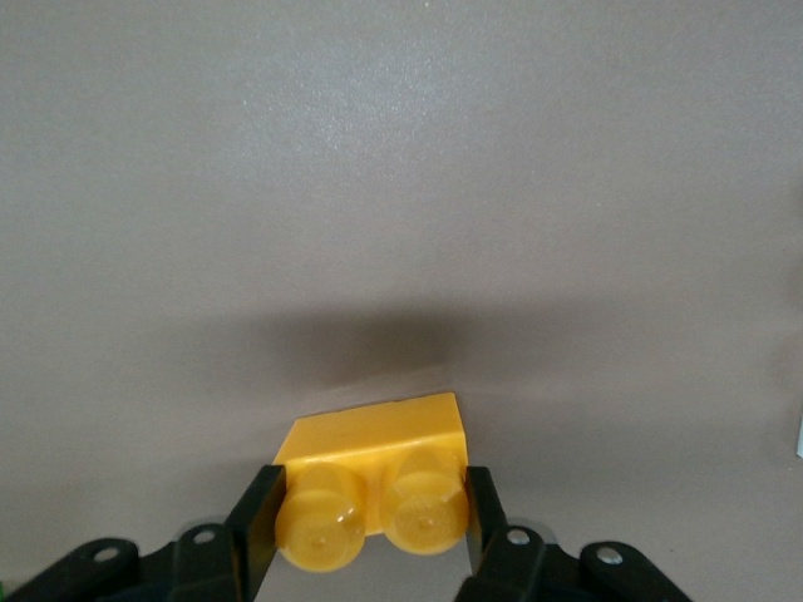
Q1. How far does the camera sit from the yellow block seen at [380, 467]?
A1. ~15.4 centimeters

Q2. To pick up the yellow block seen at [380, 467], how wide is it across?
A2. ~5.5 centimeters

